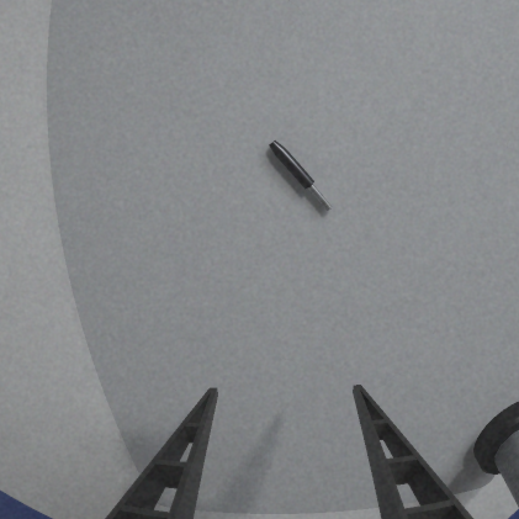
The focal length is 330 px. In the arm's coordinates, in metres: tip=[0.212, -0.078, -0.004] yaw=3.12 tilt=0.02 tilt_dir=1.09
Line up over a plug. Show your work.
Plug: at (297, 171)
Going straight down, the gripper lands at: (285, 321)
Offset right in the picture ≈ 0.008 m
Offset up in the picture ≈ 0.093 m
Picture right, in the arm's axes = (cos(yaw), sin(yaw)) = (cos(3.12), sin(3.12)) = (-1.000, 0.022)
Picture up, in the arm's axes = (-sin(yaw), cos(yaw)) = (-0.022, -1.000)
Move = offset right × picture right + offset up × picture up = 0.008 × (-1.000, 0.022) + 0.093 × (-0.022, -1.000) = (-0.010, -0.093) m
New position = tip + move = (0.212, -0.078) + (-0.010, -0.093) = (0.202, -0.171) m
Distance to move = √((-0.010)² + (-0.093)²) = 0.094 m
Lined up before the move (within 0.02 m)? 0.094 ≥ 0.02, so no
